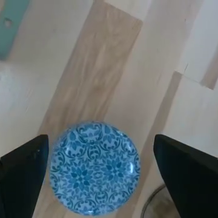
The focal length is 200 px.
Does the extended centerline of the gripper come within 0.4 in of the round tin at column 95, row 168? (yes/no)
Answer:
No.
How far ahead of the fingertips, along the approach axis, is the round tin at column 95, row 168, in inches?
Answer:
0.6 in.
